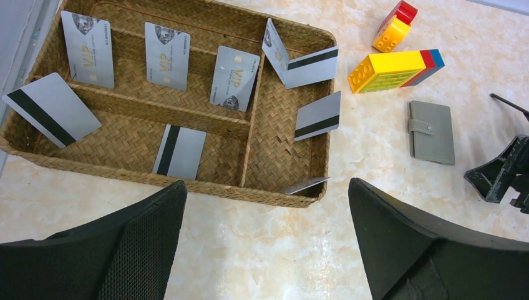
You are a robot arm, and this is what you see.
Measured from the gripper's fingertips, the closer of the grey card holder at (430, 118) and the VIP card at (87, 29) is the VIP card.
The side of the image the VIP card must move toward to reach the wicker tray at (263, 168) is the right.
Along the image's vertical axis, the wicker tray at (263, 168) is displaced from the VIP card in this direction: down.
